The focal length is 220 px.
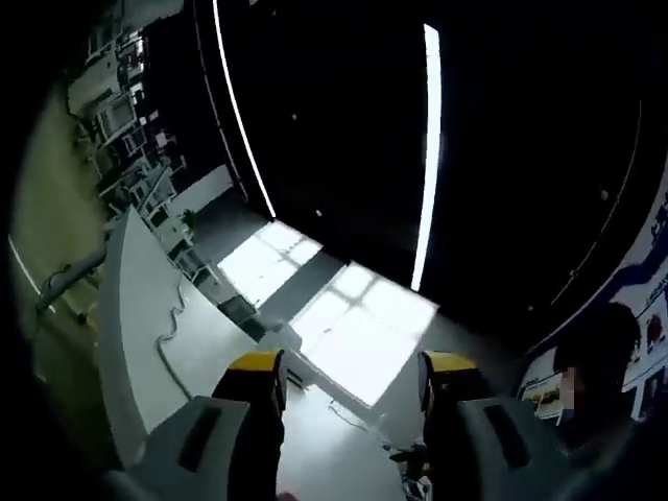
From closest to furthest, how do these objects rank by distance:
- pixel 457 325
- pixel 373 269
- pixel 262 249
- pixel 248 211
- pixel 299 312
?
pixel 457 325 < pixel 299 312 < pixel 373 269 < pixel 262 249 < pixel 248 211

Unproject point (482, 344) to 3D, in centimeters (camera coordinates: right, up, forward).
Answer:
(206.6, -144.1, 268.3)

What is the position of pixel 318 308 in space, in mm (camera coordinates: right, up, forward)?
(-473, -924, 3437)

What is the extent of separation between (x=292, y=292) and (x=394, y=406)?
245.0 centimetres

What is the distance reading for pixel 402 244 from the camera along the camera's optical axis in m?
3.23

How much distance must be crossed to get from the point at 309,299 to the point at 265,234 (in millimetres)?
2002

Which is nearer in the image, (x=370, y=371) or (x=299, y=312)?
(x=370, y=371)

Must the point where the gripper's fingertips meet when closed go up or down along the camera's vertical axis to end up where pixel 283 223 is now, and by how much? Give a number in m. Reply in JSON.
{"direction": "up", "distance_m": 0.678}

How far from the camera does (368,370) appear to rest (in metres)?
2.74

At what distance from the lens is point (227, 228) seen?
4796 mm

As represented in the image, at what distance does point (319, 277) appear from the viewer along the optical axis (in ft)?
12.56

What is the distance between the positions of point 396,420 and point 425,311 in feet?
5.68

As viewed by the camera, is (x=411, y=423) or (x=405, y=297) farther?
(x=405, y=297)

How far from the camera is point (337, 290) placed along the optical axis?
3.64 meters

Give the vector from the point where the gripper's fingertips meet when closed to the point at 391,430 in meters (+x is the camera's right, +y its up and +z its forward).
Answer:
(0.569, -2.274, 1.969)

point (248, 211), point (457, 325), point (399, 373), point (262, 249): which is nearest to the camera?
point (399, 373)

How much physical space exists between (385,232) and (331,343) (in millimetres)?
1864

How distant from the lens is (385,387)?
8.316 feet

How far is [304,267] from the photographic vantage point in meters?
4.00

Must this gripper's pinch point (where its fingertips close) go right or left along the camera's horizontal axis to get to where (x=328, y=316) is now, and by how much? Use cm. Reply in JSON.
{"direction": "left", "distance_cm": 31.1}

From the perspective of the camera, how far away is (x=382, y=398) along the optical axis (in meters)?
2.44

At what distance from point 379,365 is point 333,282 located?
1610 mm

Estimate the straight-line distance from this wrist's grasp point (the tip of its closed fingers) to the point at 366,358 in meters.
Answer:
3.12

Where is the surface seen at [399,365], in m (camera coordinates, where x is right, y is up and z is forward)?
(0.717, -1.610, 2.725)

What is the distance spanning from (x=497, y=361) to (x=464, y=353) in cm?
59.8

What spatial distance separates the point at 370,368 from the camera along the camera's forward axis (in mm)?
2749

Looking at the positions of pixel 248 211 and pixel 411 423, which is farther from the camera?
pixel 248 211
